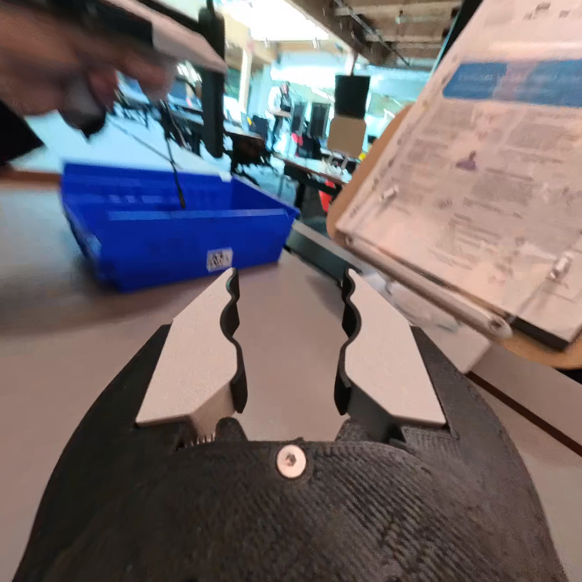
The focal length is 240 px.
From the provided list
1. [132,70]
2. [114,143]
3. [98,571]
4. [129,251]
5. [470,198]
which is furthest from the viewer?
[114,143]

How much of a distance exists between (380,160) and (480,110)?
0.405 feet

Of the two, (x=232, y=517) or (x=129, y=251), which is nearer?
(x=232, y=517)

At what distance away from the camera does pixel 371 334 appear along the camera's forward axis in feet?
0.281

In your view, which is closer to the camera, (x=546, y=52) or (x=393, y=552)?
(x=393, y=552)

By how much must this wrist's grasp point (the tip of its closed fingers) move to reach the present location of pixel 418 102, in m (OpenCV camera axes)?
(0.183, -0.257, 0.198)

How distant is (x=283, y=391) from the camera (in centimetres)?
24.6

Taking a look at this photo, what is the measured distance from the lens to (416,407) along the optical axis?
6.4 cm

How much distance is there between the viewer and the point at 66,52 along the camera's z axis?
0.183 metres

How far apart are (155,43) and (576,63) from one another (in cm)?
42.5

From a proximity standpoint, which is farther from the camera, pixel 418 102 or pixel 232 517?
pixel 418 102

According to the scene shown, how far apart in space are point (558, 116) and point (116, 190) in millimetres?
589

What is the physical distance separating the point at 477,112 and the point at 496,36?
0.365ft

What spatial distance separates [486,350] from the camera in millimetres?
391

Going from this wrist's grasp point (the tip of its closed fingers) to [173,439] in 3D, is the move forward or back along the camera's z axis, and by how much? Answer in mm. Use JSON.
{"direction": "back", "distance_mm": 96}

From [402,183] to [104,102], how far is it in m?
0.351

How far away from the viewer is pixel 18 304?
0.254m

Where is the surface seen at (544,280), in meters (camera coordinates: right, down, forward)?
(0.252, -0.010, 0.243)

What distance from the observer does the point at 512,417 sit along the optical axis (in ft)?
0.945

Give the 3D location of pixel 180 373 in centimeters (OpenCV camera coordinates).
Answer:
(-3.2, 2.4, 7.2)

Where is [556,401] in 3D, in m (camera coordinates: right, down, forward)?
(0.358, 0.148, 0.329)

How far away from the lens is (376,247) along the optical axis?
33.2cm

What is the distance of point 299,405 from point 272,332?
0.099m

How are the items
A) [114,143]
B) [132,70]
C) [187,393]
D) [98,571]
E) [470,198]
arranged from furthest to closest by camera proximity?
[114,143] → [470,198] → [132,70] → [187,393] → [98,571]

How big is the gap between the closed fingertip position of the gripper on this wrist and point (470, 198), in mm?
273

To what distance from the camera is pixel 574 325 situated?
225mm

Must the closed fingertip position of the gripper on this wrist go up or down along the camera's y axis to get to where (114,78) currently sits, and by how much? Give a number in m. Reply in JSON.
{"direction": "up", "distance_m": 0.179}
